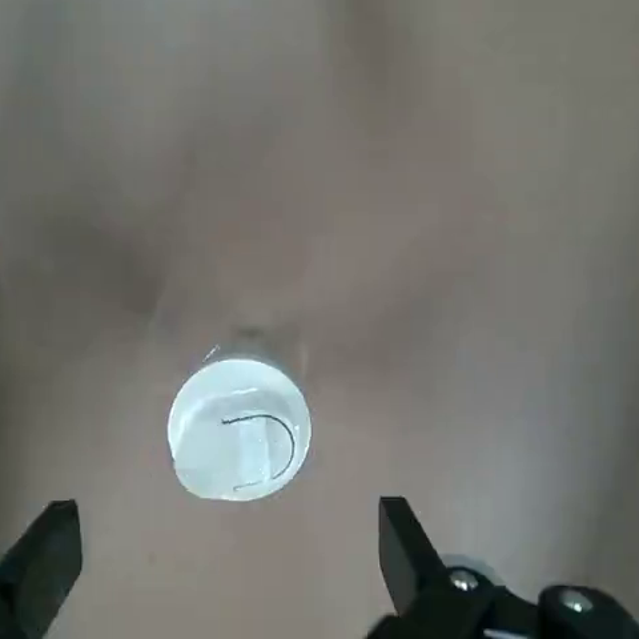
Quick one: fingertip distance to the white cap? [inches]
Answer: 1.1
